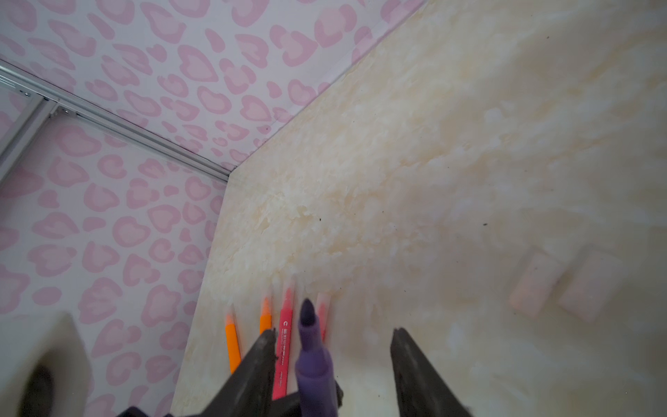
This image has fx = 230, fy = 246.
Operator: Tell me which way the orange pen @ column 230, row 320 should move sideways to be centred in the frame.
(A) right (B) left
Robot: A
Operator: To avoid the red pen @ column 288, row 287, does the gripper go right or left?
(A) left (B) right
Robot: B
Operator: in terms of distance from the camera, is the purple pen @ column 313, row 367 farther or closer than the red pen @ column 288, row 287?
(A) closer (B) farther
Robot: A
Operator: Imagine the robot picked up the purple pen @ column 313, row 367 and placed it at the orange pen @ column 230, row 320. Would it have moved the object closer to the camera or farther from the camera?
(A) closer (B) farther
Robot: B
